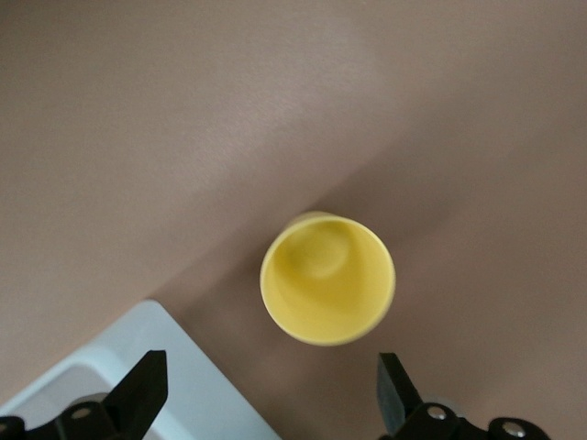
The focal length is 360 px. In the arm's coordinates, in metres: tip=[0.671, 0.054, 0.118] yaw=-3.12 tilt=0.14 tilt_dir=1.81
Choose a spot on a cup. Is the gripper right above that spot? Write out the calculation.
Cup: at (326, 269)
Spot straight below the gripper: (277, 287)
Error right in the picture ~ 0.039 m
Error up in the picture ~ -0.006 m, after correcting for the viewing angle (in raw pixels, the point is above the landing spot)
Picture right, in the arm's axes = (cos(yaw), sin(yaw)) = (cos(-3.12), sin(-3.12)) = (-1.000, -0.022)
Picture up, in the arm's axes = (-sin(yaw), cos(yaw)) = (0.022, -1.000)
Move = error right * picture right + error up * picture up = 0.039 * (-1.000, -0.022) + (-0.006) * (0.022, -1.000) = (-0.039, 0.005) m
Target = tip + move = (0.671, 0.054) + (-0.039, 0.005) = (0.632, 0.059) m
Distance to move = sqrt((-0.039)**2 + 0.005**2) = 0.039 m
Lined up (within 0.02 m)? 0.039 >= 0.02, so no
